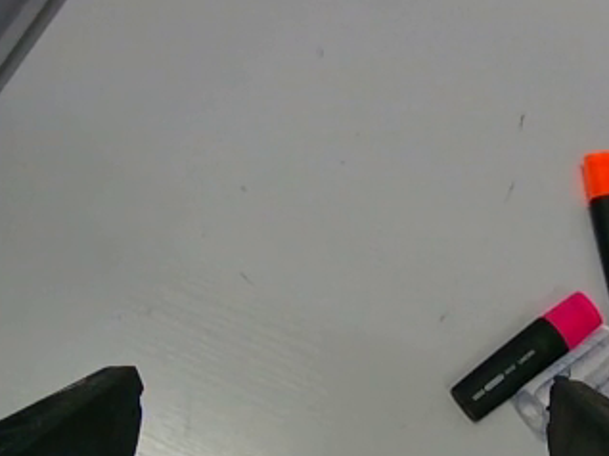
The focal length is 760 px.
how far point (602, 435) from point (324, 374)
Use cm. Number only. 30.9
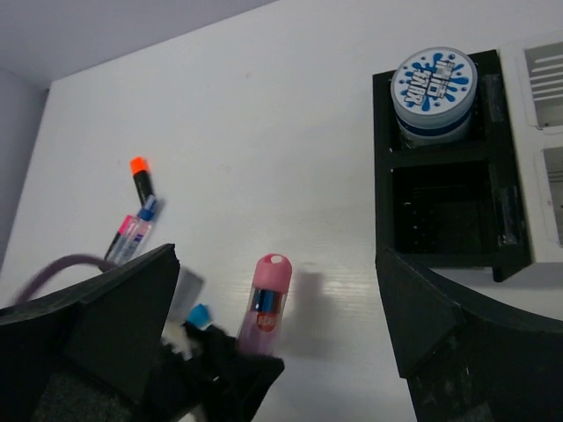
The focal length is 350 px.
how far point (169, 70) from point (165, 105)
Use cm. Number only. 7.9
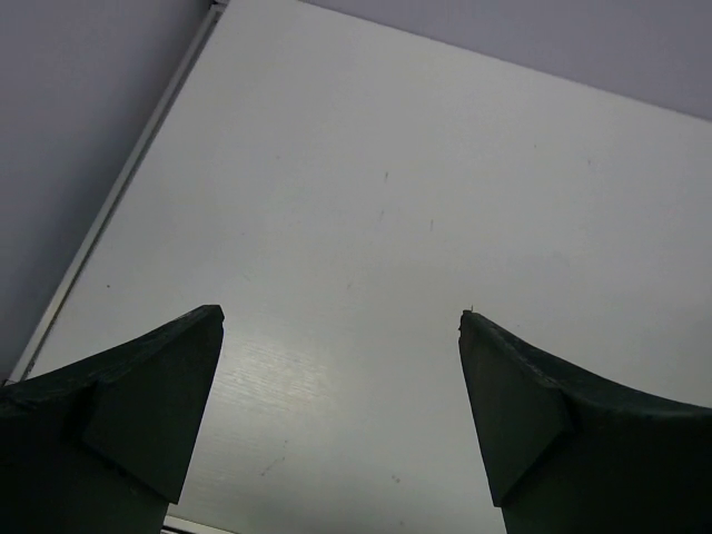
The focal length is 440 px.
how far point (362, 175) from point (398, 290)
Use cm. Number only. 16.3
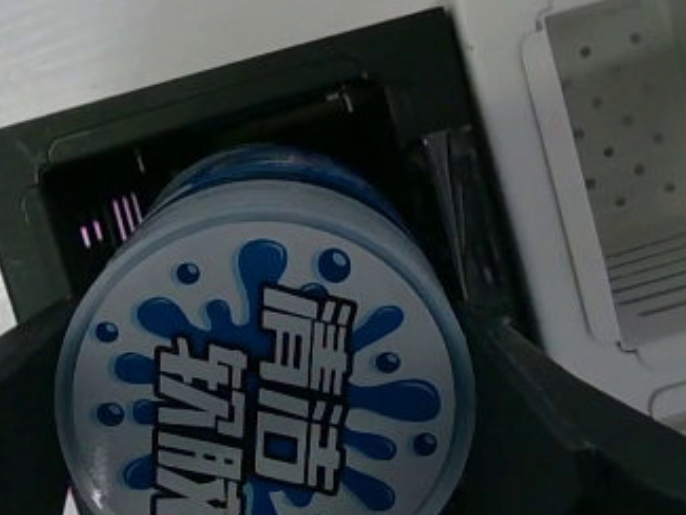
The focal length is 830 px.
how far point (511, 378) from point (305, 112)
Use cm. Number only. 9.0
